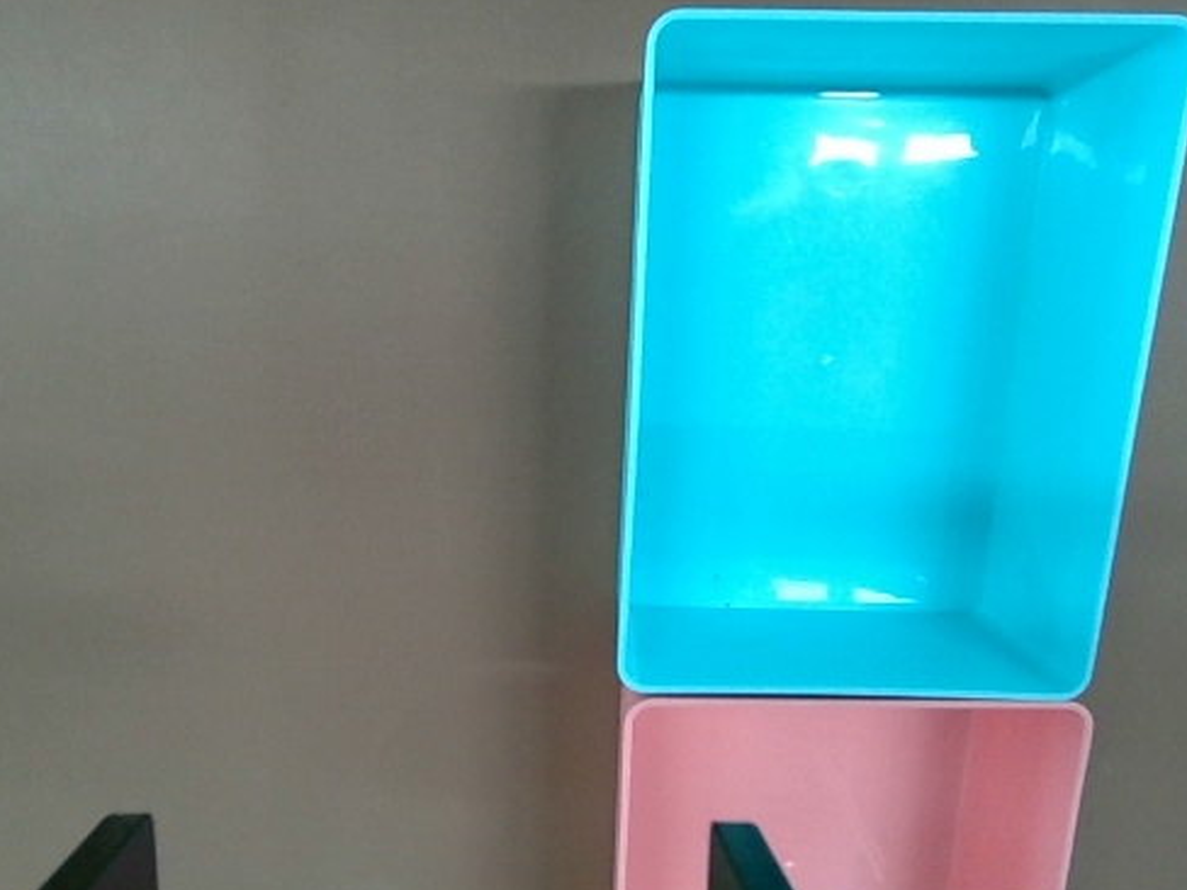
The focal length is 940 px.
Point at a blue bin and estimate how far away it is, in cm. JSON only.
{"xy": [903, 215], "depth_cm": 51.9}
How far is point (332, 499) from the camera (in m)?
0.56
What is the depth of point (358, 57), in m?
0.51
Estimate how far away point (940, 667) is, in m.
0.50
